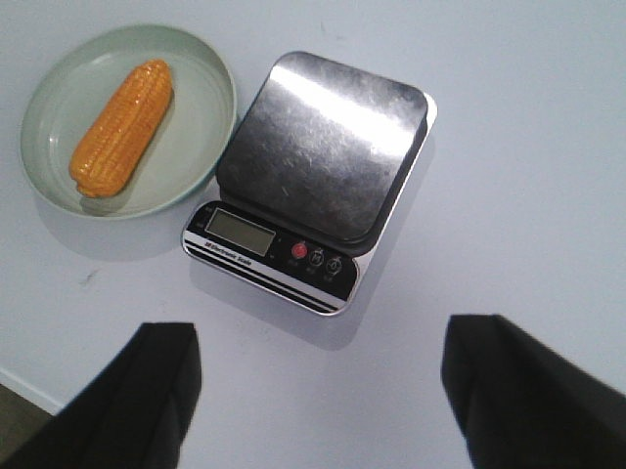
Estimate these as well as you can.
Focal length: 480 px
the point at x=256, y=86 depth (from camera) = 0.46 m.
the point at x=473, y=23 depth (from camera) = 0.46 m.
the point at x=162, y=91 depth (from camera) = 0.43 m.
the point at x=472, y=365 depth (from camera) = 0.10 m.
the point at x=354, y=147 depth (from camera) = 0.38 m.
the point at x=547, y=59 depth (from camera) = 0.44 m.
